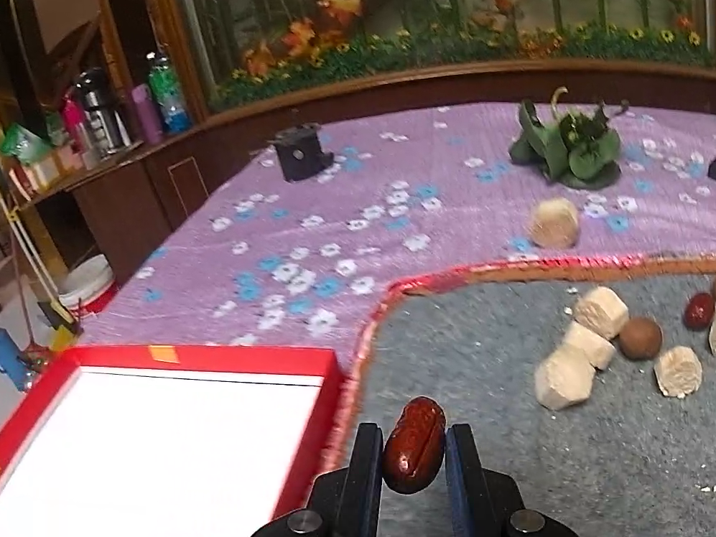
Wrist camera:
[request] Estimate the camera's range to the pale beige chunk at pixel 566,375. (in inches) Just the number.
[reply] 8.0
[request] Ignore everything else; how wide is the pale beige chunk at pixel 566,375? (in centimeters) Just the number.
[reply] 3.2
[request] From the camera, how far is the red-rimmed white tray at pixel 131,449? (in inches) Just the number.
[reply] 9.2
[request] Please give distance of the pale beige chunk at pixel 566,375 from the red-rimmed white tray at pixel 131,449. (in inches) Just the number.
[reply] 10.2
